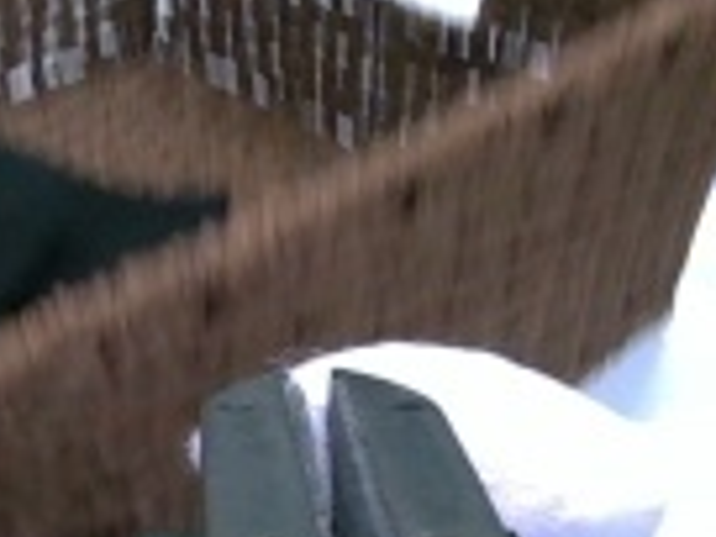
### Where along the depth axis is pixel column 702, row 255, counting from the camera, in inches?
17.6

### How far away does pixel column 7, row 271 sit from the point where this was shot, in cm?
35.0

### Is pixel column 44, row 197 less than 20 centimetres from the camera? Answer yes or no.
no

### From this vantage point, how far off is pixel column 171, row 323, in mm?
194

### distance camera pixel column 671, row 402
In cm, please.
37.5

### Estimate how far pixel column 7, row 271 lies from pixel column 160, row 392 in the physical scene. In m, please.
0.168

